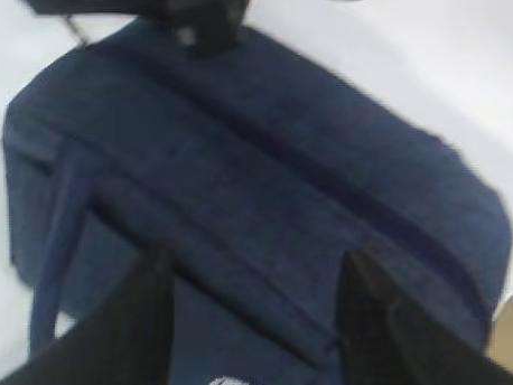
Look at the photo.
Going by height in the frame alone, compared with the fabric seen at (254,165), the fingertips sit lower.
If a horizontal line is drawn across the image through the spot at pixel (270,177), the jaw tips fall below it.
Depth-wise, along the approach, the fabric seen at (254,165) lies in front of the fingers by 86 millimetres.
